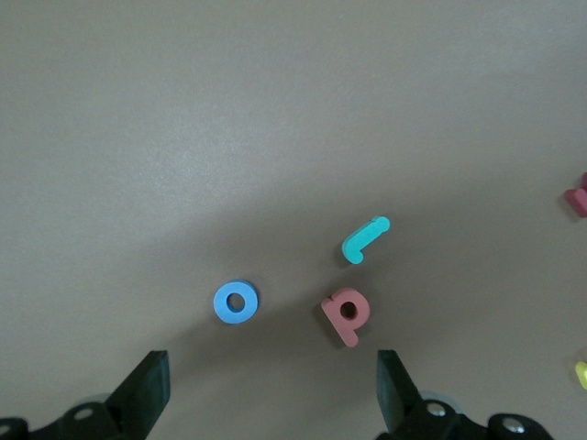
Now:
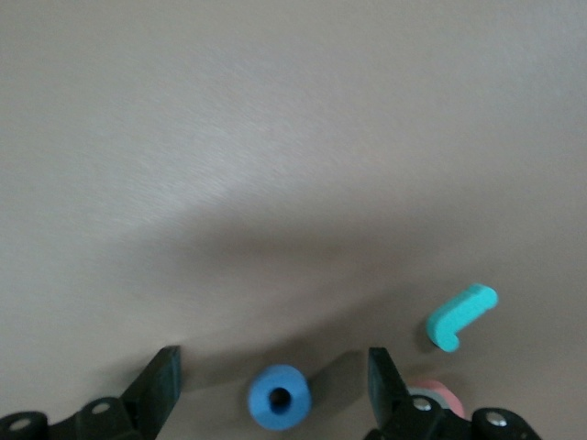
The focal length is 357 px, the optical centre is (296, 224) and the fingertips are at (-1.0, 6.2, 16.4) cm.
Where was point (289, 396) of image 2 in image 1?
[242, 298]
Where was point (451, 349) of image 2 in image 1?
[358, 262]
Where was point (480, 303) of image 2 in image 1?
[377, 228]
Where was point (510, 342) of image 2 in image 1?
[402, 256]
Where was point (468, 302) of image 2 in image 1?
[369, 228]
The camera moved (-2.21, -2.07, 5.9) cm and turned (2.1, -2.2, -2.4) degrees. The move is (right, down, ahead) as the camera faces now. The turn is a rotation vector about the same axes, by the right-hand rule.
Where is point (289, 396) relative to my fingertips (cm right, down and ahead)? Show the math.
Same point in image 1: (242, 298)
Lens distortion: small
Corrected for the turn = (242, 298) rotated by (-2.1, 2.2, 2.4) degrees = (252, 309)
Parallax in y = 309 - 396 = -87 px
Pixels from centre = 309 - 224 = 85 px
Depth = (focal length · move down - pixels from centre · move ahead) / parallax = (357 · (-2.07) - 85 · 5.9) / (-87) = (-738.99 - 501.5) / (-87) = -1240.49 / (-87) = 14.3 cm
Right of the camera = (x - centre x) · depth / focal length = (289 - 296) · 14.3 / 357 = -0.3 cm
Down from the camera = (y - centre y) · depth / focal length = (396 - 224) · 14.3 / 357 = 6.9 cm
From the fingertips = (right, down, depth) - fingertips = (-0.3, 6.9, 14.3) - (-1.0, 6.2, 16.4) = (0.7, 0.7, -2.1) cm
Between the fingers? yes
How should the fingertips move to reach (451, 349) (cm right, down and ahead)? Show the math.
Same point in image 1: (358, 262)
Lens distortion: small
Corrected for the turn = (358, 262) rotated by (-2.1, 2.2, 2.4) degrees = (371, 279)
Parallax in x = 371 - 451 = -80 px
Pixels from centre = 371 - 296 = 75 px
Depth = (focal length · move right - pixels from centre · move ahead) / parallax = (357 · (-2.21) - 75 · 5.9) / (-80) = (-788.97 - 442.5) / (-80) = -1231.47 / (-80) = 15.4 cm
Right of the camera ≈ 6.8 cm
Down from the camera ≈ 5.5 cm
From the fingertips = (right, down, depth) - fingertips = (6.8, 5.5, 15.4) - (-1.0, 6.2, 16.4) = (7.8, -0.7, -1.0) cm
Between the fingers? no
